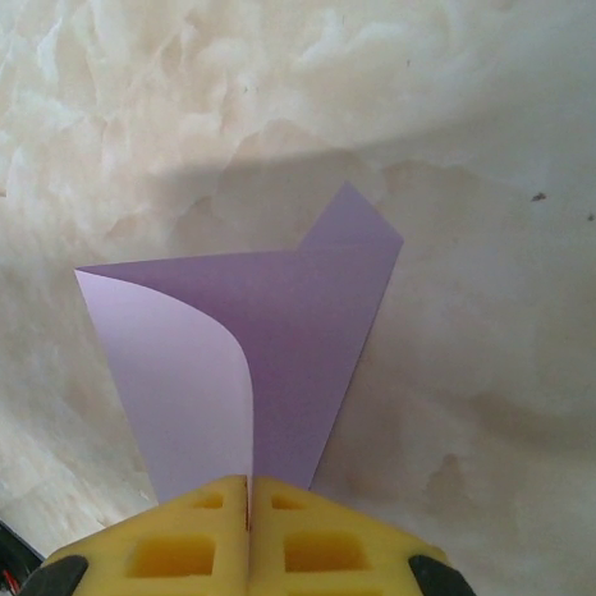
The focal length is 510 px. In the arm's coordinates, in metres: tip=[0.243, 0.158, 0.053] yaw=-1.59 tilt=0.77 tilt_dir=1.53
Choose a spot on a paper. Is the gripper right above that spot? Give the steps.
Paper: at (285, 310)
Spot straight below the gripper: (370, 404)
Gap right in the picture ≈ -0.013 m
Gap up in the picture ≈ 0.027 m
Picture right, in the arm's axes = (cos(yaw), sin(yaw)) = (cos(-1.59), sin(-1.59)) = (-0.019, -1.000)
Picture up, in the arm's axes = (-sin(yaw), cos(yaw)) = (1.000, -0.019)
Move = gap right × picture right + gap up × picture up = -0.013 × (-0.019, -1.000) + 0.027 × (1.000, -0.019) = (0.027, 0.012) m
Target = tip + move = (0.243, 0.158) + (0.027, 0.012) = (0.270, 0.170) m
Length of the move = √(0.027² + 0.012²) = 0.030 m
Lined up (within 0.02 m)? 0.030 ≥ 0.02, so no
